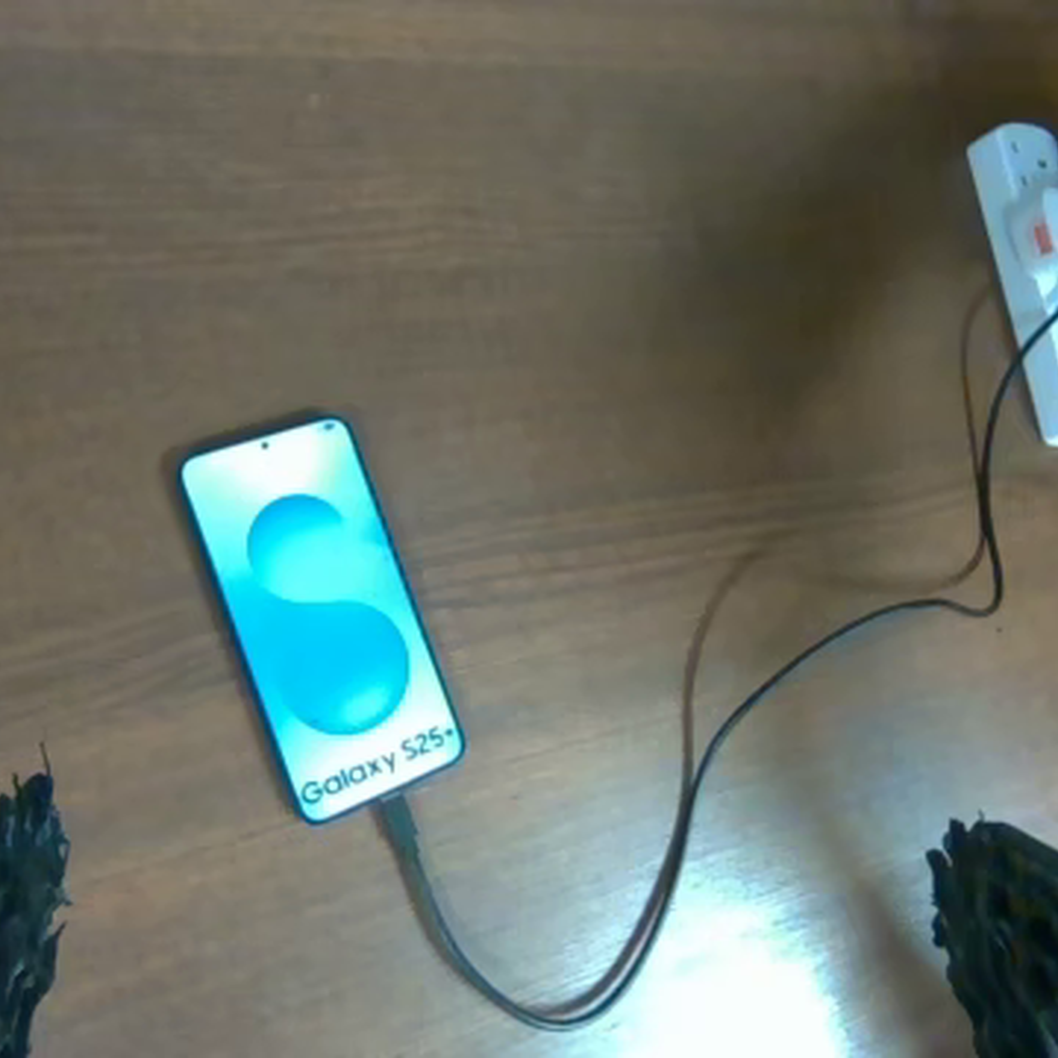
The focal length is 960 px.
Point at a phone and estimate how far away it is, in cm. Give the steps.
Pixel: (277, 489)
Edges: (257, 436), (387, 795)
Apparent span = sqrt((387 - 257)**2 + (795 - 436)**2) = 382 px
Real span ~ 15.9 cm
Depth = focal length * real span / apparent span = 960 * 15.9 / 382 = 40.0 cm
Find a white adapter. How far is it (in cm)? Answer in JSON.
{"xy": [1056, 236], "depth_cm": 56.1}
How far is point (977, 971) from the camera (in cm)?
9.4
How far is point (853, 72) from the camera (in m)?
0.60
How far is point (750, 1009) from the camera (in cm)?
45.5
